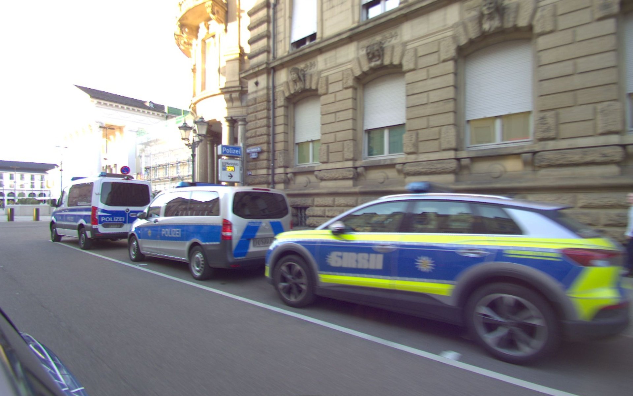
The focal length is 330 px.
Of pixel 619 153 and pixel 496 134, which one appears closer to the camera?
pixel 619 153

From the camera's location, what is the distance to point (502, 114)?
9179mm

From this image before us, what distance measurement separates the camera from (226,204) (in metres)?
6.08

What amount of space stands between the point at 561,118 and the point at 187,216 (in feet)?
29.5

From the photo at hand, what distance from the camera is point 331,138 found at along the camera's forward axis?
487 inches

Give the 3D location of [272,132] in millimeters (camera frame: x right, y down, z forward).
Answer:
(-1720, -2728, 14324)

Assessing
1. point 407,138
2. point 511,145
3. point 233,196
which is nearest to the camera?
point 233,196

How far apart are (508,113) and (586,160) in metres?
2.28

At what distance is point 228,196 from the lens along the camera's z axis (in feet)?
20.1

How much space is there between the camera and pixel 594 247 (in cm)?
286

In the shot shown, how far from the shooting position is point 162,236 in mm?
7327

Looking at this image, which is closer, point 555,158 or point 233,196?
point 233,196

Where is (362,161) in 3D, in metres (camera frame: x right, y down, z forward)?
(1.82, -1.25, 11.88)

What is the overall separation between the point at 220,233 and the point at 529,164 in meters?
7.80

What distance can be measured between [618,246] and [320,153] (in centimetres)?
1026

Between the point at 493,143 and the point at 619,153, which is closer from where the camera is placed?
the point at 619,153

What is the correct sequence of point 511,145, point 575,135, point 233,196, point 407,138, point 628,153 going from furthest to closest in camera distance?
point 407,138 → point 511,145 → point 575,135 → point 628,153 → point 233,196

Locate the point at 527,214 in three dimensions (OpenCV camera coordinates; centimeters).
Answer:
(211, 17, 322)

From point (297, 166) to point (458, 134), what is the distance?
271 inches

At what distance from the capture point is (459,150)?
31.7 ft

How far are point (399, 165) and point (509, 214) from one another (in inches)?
299

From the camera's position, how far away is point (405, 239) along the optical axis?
378 cm

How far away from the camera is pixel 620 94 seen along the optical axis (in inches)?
285
